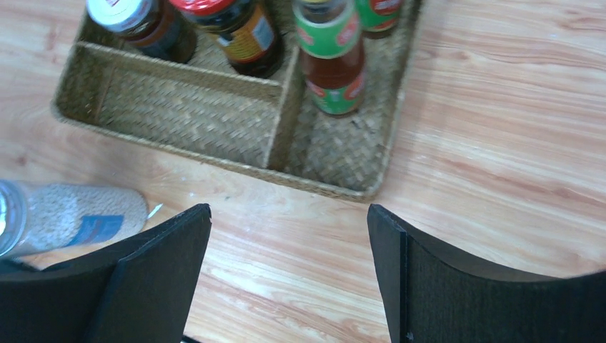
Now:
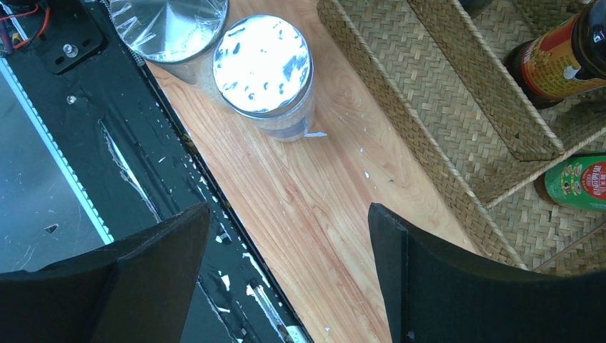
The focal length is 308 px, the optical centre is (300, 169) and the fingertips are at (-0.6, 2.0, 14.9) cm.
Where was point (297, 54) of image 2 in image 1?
out of view
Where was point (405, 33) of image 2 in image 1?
[162, 94]
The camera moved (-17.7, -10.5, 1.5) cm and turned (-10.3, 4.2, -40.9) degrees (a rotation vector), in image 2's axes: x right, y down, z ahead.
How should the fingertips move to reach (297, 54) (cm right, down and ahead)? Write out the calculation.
Same point in image 1: out of view, so can't triangulate
Estimated depth ≈ 17.2 cm
Right of the camera = (x - centre x) × depth / focal length = (297 - 300) × 17.2 / 308 = -0.2 cm
Down from the camera = (y - centre y) × depth / focal length = (54 - 169) × 17.2 / 308 = -6.4 cm
Offset = (right, down, depth) - fingertips = (-0.2, -6.4, 17.2) - (-0.6, 2.0, 14.9) = (0.4, -8.4, 2.3) cm
Would the fingertips close on that exact spot? no
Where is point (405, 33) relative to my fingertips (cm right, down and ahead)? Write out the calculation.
Same point in image 1: (162, 94)
Lens distortion: small
With the camera's turn undone = (162, 94) rotated by (10.3, -4.2, 40.9) degrees = (237, -58)
Shift in x = 237 - 405 = -168 px
Pixels from centre = 237 - 300 = -63 px
Depth = (focal length × move right - pixels from centre × move ahead) / shift = (308 × (-17.7) - (-63) × 1.5) / (-168) = (-5451.6 - (-94.5)) / (-168) = -5357.1 / (-168) = 31.9 cm
Right of the camera ≈ 11.0 cm
Down from the camera ≈ -14.2 cm
Offset = (right, down, depth) - fingertips = (11.0, -14.2, 31.9) - (-0.6, 2.0, 14.9) = (11.6, -16.2, 17.0) cm
Would the fingertips close on that exact spot? no
